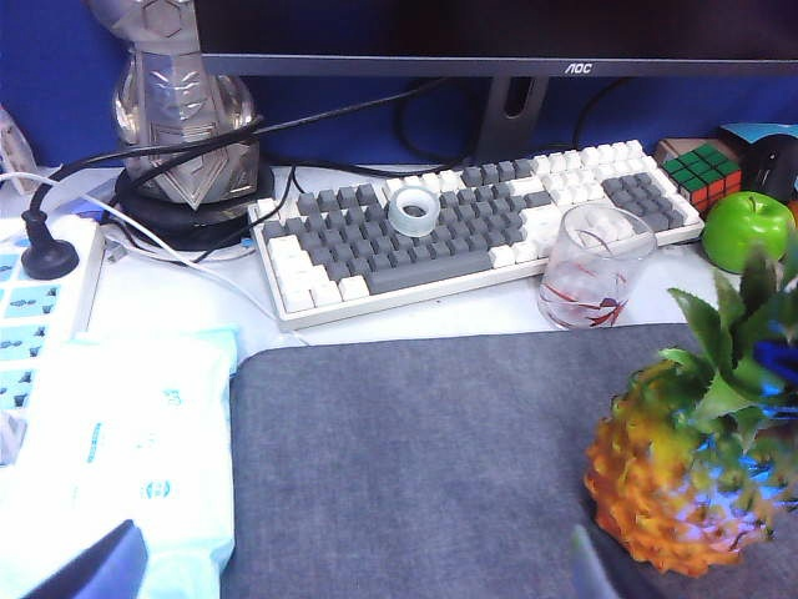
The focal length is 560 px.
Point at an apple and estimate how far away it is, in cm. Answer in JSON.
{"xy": [746, 219], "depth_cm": 55.5}
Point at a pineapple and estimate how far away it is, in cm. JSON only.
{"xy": [691, 477], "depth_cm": 28.0}
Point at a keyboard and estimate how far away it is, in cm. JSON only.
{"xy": [337, 261], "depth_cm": 49.0}
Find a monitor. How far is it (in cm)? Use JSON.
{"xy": [505, 40], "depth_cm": 45.5}
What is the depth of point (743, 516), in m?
0.283
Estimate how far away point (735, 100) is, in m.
0.717
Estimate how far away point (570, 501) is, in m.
0.361
